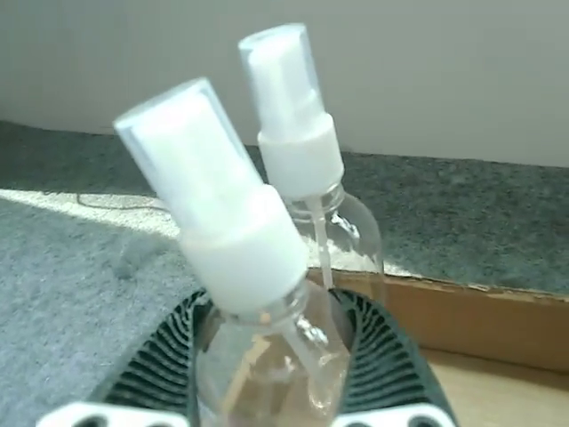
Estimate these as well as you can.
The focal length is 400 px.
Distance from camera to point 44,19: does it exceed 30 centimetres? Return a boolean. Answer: true
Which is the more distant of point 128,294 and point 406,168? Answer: It would be point 406,168.
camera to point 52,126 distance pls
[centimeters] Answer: 49.9 centimetres from the camera.
